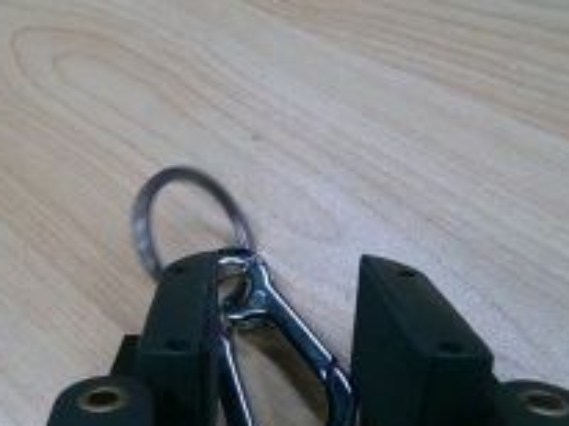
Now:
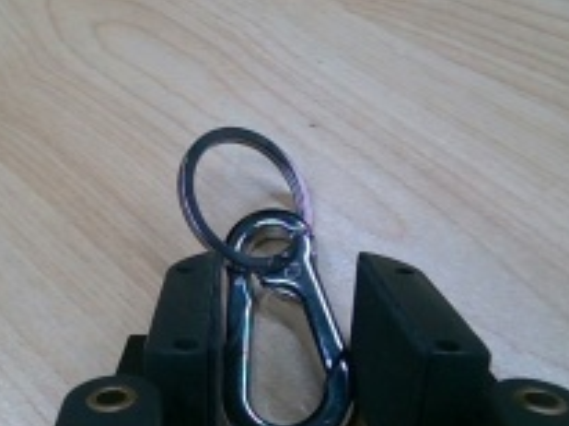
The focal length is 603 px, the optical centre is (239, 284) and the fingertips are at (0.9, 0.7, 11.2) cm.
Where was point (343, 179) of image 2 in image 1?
[284, 188]
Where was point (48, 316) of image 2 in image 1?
[6, 334]
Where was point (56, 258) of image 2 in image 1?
[15, 279]
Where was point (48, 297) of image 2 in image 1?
[7, 316]
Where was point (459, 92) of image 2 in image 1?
[395, 95]
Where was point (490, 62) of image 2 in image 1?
[425, 63]
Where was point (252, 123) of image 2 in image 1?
[200, 141]
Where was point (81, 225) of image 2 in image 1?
[38, 247]
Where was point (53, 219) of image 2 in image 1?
[14, 243]
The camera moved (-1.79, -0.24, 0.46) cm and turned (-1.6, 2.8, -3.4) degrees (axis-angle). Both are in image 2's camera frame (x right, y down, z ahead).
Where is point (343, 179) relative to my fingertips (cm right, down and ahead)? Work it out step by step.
Match in image 1: (284, 188)
Lens distortion: small
Corrected for the turn = (284, 188) rotated by (1.6, -2.8, 3.4) degrees = (261, 173)
Parallax in x = 261 - 343 = -82 px
Pixels from centre = 261 - 239 = 22 px
Depth = (focal length * move right - pixels from centre * move ahead) / parallax = (603 * (-1.79) - 22 * 0.46) / (-82) = (-1079.37 - 10.12) / (-82) = -1089.49 / (-82) = 13.3 cm
Right of the camera = (x - centre x) * depth / focal length = (343 - 239) * 13.3 / 603 = 2.3 cm
Down from the camera = (y - centre y) * depth / focal length = (179 - 284) * 13.3 / 603 = -2.3 cm
Offset = (right, down, depth) - fingertips = (2.3, -2.3, 13.3) - (0.9, 0.7, 11.2) = (1.4, -3.0, 2.1) cm
Would the fingertips close on that exact spot? no
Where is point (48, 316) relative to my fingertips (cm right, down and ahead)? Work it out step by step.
Match in image 1: (6, 334)
Lens distortion: small
Corrected for the turn = (6, 334) rotated by (1.6, -2.8, 3.4) degrees = (-30, 303)
Parallax in x = -30 - 48 = -78 px
Pixels from centre = -30 - 239 = -269 px
Depth = (focal length * move right - pixels from centre * move ahead) / parallax = (603 * (-1.79) - (-269) * 0.46) / (-78) = (-1079.37 - (-123.74)) / (-78) = -955.63 / (-78) = 12.3 cm
Right of the camera = (x - centre x) * depth / focal length = (48 - 239) * 12.3 / 603 = -3.9 cm
Down from the camera = (y - centre y) * depth / focal length = (316 - 284) * 12.3 / 603 = 0.7 cm
Offset = (right, down, depth) - fingertips = (-3.9, 0.7, 12.3) - (0.9, 0.7, 11.2) = (-4.8, 0.0, 1.1) cm
Would the fingertips close on that exact spot? maybe
